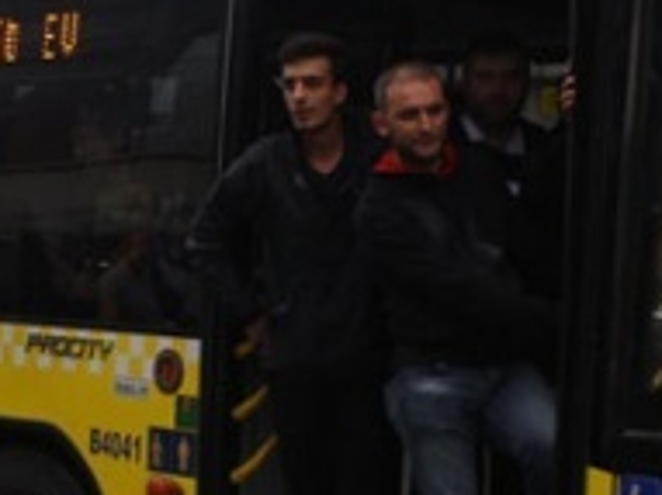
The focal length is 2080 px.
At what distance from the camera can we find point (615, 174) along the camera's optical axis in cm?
519

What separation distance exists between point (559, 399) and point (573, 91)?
0.79 meters

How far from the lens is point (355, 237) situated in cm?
599

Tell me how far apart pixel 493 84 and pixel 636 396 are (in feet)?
4.62

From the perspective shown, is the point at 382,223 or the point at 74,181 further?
the point at 74,181

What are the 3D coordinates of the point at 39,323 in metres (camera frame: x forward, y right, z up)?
(6.84, -0.96, -0.25)

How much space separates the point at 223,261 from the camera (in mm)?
6121

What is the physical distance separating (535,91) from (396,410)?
1552mm

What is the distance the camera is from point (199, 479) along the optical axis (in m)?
6.26

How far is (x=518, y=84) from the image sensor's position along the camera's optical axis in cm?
627

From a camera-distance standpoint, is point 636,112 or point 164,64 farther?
point 164,64

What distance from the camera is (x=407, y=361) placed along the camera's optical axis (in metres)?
5.88

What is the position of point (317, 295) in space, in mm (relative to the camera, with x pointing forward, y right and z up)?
(6036, -41, -140)

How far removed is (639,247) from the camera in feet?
16.9

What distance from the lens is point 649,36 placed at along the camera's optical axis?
5.14 meters

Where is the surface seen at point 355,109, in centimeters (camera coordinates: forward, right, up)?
(646, 7, 43)

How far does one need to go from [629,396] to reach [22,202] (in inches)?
103

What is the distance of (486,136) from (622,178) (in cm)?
116

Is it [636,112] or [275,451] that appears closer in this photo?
[636,112]

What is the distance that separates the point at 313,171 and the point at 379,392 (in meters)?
0.68

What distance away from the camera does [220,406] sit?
245 inches
